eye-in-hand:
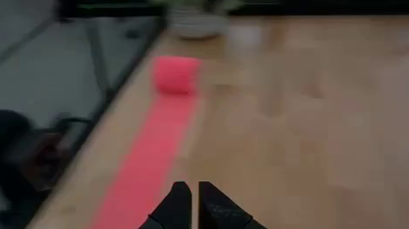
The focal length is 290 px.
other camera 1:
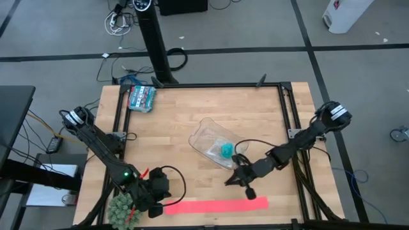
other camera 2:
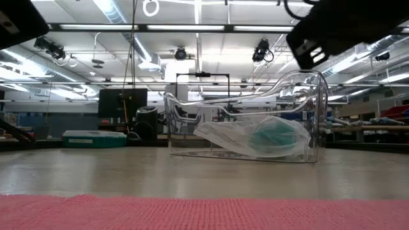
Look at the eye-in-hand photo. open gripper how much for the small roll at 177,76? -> It measures about 53 mm.
